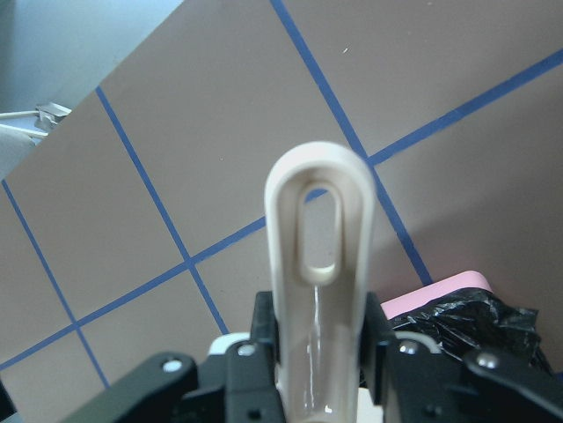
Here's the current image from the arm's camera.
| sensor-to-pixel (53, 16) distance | 147.6 centimetres |
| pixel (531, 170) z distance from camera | 33.1 centimetres |
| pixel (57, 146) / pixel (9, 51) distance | 142.9 centimetres |
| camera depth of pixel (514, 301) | 35.3 centimetres |
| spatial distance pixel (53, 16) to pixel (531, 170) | 168.9 centimetres |
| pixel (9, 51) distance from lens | 160.3 centimetres |
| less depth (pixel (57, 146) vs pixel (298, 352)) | pixel (298, 352) |
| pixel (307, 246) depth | 42.1 centimetres |
